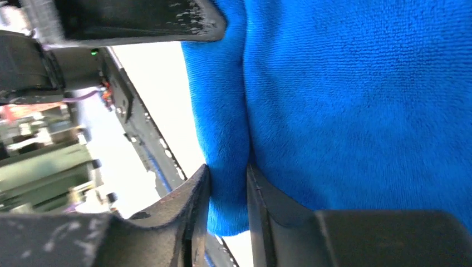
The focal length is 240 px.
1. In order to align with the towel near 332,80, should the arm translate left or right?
right
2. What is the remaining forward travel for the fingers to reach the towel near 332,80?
about 1.2cm
